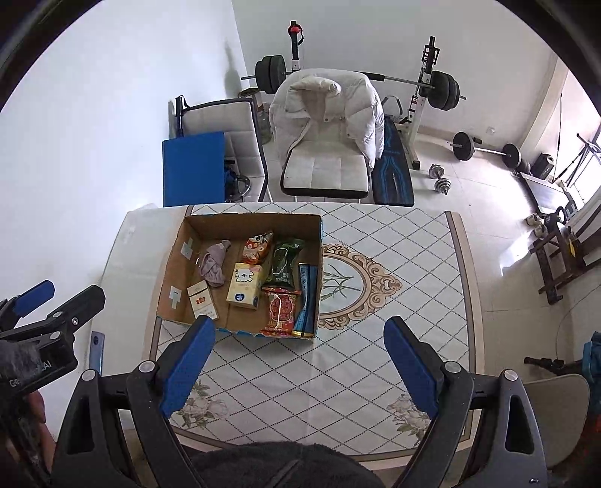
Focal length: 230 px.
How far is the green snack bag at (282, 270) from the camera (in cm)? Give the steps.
Actual span ≈ 11.0 cm
Edge pixels: (279, 287), (288, 240)
Span in pixels = √((288 - 279)² + (287 - 240)²) = 48 px
Distance from the camera = focal length × actual span / span in pixels = 230 × 11.0 / 48 = 52.7 cm
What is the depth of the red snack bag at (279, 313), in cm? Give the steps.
Actual span ≈ 9.9 cm
Edge pixels: (278, 335), (281, 288)
Span in pixels = √((281 - 278)² + (335 - 288)²) = 47 px
Distance from the camera = focal length × actual span / span in pixels = 230 × 9.9 / 47 = 48.4 cm
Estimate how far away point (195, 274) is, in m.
0.561
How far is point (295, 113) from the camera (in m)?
1.037
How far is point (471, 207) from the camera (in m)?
1.452
